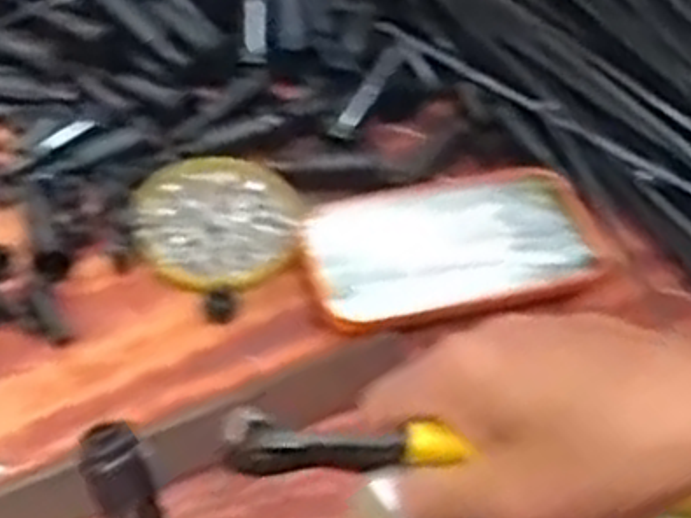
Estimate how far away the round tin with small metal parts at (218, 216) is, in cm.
65.6
